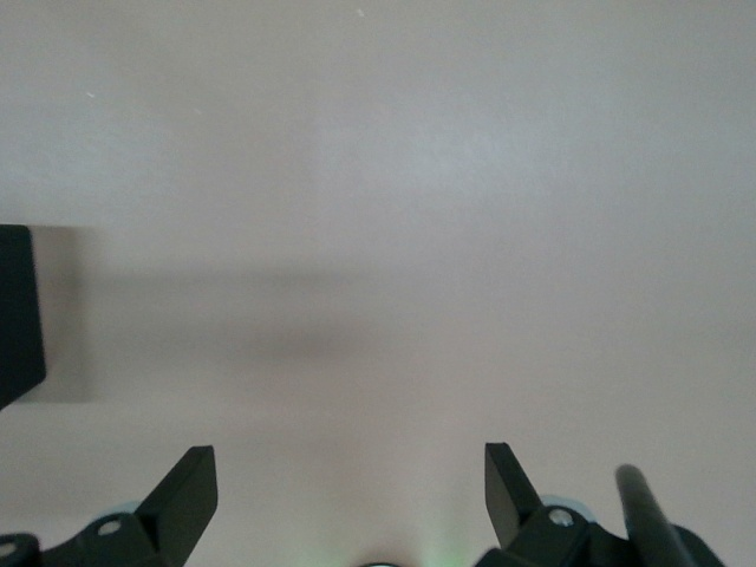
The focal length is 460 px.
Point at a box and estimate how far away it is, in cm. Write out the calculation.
Position in the image: (18, 307)
Edges: (23, 226), (23, 395)
Span in the image = 395 - 226 = 169 px
Physical span ≈ 22.5 cm
Depth = focal length · physical span / span in the image = 460 · 22.5 / 169 = 61.2 cm
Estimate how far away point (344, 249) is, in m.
0.625
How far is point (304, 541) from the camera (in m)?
0.703
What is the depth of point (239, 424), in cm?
66.9
